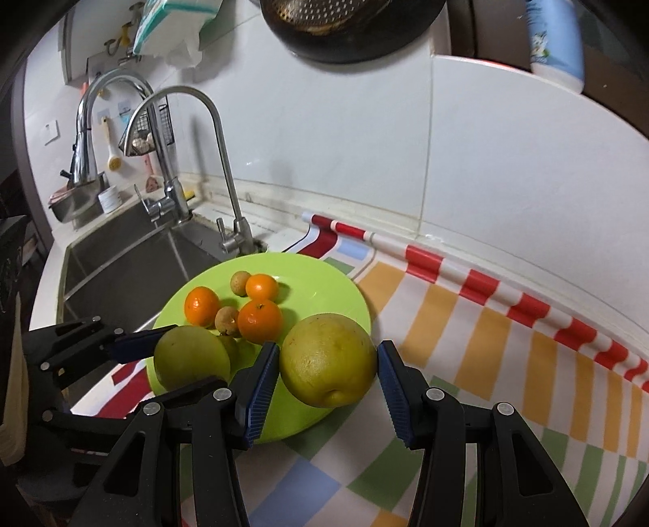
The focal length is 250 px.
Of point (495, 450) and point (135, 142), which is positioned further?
point (135, 142)

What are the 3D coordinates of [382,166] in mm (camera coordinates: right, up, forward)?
(62, 128, 257)

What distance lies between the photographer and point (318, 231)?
0.358 m

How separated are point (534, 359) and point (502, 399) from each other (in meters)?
0.065

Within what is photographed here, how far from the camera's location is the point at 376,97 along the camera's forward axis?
0.683ft

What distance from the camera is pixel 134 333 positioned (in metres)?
0.124

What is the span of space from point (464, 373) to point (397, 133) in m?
0.242

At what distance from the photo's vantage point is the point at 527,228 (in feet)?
0.609

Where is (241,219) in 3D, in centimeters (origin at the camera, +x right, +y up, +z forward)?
(-12.1, 8.4, 33.0)

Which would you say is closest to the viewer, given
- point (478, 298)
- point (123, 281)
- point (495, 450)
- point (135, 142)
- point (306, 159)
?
point (495, 450)

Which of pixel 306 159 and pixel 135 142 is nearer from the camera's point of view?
pixel 306 159

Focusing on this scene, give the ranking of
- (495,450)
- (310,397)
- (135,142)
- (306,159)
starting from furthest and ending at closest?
(135,142)
(306,159)
(310,397)
(495,450)

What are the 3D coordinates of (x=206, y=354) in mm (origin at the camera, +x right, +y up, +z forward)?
(-69, -43, 126)

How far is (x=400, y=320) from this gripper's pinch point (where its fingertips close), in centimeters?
13.0

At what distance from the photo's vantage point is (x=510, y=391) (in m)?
0.161

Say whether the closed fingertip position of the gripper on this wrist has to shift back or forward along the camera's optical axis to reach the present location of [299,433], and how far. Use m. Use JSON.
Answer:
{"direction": "forward", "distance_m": 0.031}

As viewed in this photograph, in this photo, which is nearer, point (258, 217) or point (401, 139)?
point (401, 139)

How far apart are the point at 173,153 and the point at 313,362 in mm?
772

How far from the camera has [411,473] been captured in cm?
12.9

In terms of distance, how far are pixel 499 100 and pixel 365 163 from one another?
0.170 metres

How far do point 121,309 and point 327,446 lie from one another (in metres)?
0.365

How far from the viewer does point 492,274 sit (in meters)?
0.221

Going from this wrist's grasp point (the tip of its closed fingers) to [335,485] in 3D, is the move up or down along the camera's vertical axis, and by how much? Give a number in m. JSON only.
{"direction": "down", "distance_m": 0.104}

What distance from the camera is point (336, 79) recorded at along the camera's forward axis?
8.53 inches

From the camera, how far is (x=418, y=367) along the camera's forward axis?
196 millimetres

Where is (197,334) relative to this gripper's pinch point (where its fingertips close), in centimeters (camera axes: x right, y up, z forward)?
(-7.8, 0.4, 0.2)

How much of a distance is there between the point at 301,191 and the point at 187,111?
1.304ft
